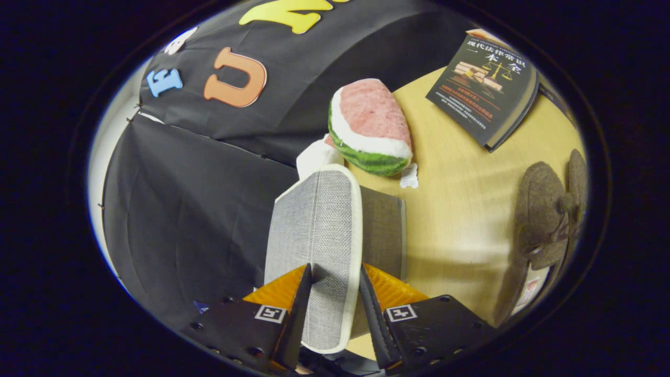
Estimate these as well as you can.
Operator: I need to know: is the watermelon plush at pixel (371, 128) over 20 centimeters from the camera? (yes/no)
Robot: Yes.
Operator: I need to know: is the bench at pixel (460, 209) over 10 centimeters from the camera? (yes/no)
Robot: Yes.
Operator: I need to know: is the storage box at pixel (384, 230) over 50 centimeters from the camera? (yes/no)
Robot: No.
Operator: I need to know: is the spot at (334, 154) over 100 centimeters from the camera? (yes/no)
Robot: No.
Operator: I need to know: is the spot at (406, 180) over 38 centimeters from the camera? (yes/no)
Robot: No.
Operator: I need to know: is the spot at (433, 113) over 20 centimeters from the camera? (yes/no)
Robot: Yes.
